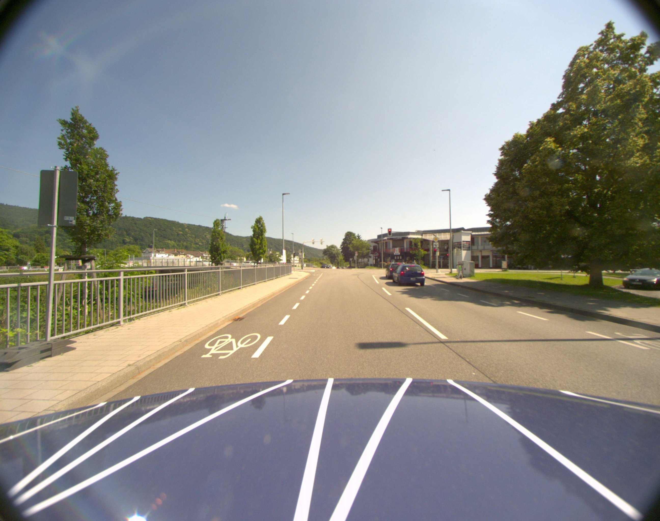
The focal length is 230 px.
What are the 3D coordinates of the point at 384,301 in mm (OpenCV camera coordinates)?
(2147, 1551, 9328)

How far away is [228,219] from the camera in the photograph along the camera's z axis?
3235cm

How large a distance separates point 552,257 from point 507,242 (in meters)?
2.21

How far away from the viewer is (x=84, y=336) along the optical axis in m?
4.63

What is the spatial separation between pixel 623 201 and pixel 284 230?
23.5 metres

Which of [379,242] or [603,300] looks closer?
[603,300]

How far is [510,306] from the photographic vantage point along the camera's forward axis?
8.47m

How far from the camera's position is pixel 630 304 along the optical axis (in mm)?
7543

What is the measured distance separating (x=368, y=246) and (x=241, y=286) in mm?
49057

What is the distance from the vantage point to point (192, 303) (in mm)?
8692

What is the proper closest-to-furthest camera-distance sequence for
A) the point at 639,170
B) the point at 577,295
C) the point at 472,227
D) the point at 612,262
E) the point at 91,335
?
the point at 91,335 → the point at 639,170 → the point at 577,295 → the point at 612,262 → the point at 472,227

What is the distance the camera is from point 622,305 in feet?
24.5

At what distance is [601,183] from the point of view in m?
9.32

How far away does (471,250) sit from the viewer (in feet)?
160

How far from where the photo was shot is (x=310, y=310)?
808 cm

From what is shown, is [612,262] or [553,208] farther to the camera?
[612,262]

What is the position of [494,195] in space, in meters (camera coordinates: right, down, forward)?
(8.97, -3.72, 12.73)

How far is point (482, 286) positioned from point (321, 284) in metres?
10.4

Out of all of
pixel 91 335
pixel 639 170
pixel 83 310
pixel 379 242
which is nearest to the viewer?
pixel 91 335

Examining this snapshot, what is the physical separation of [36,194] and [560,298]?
14.9 m

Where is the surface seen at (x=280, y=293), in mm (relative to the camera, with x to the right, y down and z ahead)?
(-2780, 1657, 12595)

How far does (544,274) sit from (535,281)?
379 inches

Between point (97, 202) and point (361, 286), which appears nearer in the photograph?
point (97, 202)
